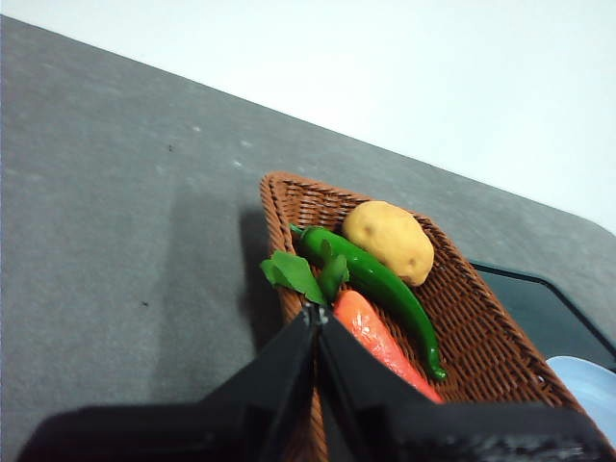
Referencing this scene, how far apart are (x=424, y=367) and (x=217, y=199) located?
0.249m

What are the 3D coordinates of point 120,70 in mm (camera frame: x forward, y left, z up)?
(617, 273, 226)

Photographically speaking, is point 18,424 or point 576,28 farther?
point 576,28

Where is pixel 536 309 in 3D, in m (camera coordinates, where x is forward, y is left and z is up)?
(0.532, -0.268, -0.094)

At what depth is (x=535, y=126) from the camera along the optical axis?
91.6 cm

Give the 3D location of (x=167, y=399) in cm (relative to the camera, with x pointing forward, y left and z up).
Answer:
(24.0, 8.0, -9.2)

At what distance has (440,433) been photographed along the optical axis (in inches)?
2.05

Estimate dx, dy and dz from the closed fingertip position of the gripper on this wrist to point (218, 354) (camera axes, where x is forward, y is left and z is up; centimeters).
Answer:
(14.6, 6.1, -5.2)

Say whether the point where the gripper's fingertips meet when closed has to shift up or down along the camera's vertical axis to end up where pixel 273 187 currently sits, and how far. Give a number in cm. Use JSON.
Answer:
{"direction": "up", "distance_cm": 6.4}

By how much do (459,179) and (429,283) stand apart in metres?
0.564

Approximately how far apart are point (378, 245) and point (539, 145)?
2.433ft

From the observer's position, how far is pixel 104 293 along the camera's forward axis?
0.924ft

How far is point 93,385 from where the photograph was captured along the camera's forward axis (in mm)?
229

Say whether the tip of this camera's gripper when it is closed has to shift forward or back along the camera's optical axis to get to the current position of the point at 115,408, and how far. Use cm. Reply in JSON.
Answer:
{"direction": "back", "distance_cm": 7.6}

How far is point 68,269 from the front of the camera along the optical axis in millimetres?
285

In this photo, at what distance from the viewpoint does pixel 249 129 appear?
64.2 centimetres

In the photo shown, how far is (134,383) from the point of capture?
0.239 m

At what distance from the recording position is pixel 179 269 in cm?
32.9

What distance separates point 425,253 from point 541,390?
5.43 inches

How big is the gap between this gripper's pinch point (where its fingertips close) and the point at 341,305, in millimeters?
127

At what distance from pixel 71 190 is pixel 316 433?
0.924 feet

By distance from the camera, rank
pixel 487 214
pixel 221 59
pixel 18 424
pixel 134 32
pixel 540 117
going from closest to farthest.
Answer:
pixel 18 424
pixel 134 32
pixel 221 59
pixel 487 214
pixel 540 117

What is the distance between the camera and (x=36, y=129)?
0.404 meters

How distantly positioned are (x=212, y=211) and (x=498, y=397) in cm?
28.5

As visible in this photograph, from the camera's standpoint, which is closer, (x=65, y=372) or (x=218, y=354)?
(x=65, y=372)

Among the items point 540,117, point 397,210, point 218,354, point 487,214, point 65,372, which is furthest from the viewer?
point 540,117

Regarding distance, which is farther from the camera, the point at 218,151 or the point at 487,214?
the point at 487,214
